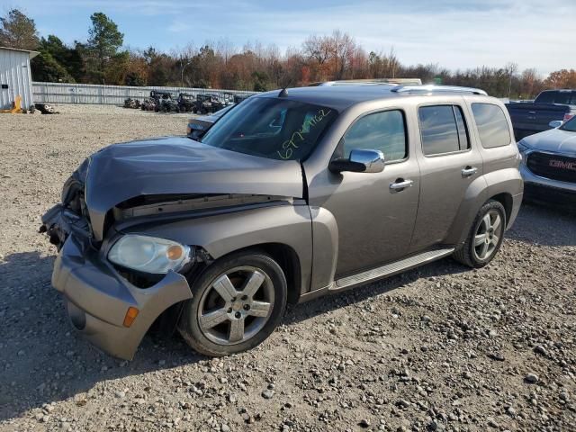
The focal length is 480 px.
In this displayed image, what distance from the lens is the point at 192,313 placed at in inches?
120

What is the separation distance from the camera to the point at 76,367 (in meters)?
3.14

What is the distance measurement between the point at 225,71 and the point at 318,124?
226ft

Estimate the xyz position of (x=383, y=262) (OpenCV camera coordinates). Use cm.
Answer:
(84, 41, 417)

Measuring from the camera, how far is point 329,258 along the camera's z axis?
11.8 feet

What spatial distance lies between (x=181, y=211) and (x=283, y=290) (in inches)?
36.5

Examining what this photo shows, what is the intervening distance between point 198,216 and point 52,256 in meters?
2.56

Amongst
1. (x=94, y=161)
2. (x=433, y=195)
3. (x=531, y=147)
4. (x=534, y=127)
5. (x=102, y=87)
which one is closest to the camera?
(x=94, y=161)

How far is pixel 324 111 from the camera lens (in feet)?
12.7

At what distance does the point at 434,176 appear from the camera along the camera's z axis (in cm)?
427

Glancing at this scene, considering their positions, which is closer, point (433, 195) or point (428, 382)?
point (428, 382)

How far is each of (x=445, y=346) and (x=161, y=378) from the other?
211 cm

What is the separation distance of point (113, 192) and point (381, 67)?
236 ft

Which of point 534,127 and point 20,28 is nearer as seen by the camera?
point 534,127

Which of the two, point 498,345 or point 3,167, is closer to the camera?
point 498,345

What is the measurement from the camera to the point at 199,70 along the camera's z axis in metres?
67.8

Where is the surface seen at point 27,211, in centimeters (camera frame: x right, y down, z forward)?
(-341, -5, 623)

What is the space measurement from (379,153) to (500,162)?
223 cm

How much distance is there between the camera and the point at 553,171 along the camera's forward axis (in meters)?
7.48

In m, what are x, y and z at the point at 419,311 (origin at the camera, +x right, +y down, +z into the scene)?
(1.16, 0.84, 4.19)

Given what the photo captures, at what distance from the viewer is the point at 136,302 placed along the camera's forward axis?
110 inches

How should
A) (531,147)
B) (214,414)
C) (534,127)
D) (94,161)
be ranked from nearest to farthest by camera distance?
(214,414) < (94,161) < (531,147) < (534,127)

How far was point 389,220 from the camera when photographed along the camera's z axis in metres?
4.00
